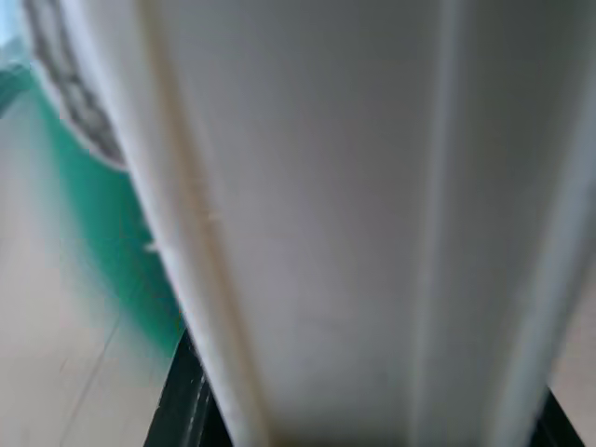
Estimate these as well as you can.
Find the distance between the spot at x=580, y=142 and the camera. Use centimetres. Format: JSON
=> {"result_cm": 6.2}
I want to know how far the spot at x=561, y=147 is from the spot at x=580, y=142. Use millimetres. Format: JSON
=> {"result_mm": 5}
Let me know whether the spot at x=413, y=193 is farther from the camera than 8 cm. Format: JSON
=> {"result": false}
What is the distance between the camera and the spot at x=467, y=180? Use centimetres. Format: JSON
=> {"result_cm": 4.9}
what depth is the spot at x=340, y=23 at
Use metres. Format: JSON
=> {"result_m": 0.045}
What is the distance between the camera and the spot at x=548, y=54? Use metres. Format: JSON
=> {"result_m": 0.048}
